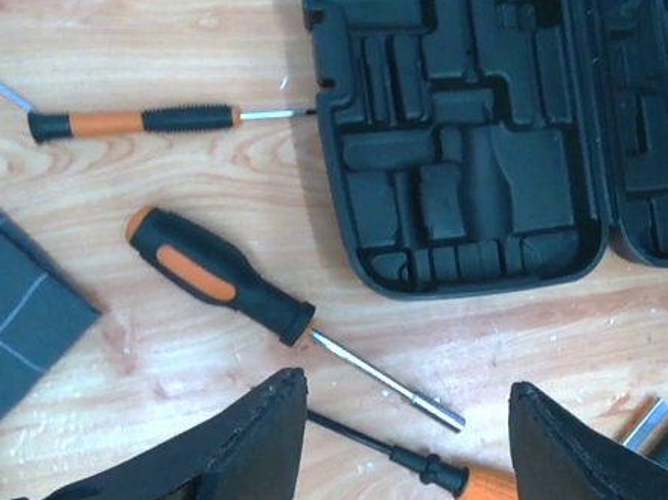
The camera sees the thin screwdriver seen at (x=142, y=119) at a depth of 29 cm.
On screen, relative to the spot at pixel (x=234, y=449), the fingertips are higher.
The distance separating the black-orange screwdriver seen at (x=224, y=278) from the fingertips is 16 cm.
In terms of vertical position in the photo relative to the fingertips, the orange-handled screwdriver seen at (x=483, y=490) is further down.
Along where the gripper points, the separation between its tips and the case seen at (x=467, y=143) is 19 cm.
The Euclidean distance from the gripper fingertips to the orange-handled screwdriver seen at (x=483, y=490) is 19 cm.
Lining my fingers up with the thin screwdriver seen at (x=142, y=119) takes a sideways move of 13 cm left.
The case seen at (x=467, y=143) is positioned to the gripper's right.
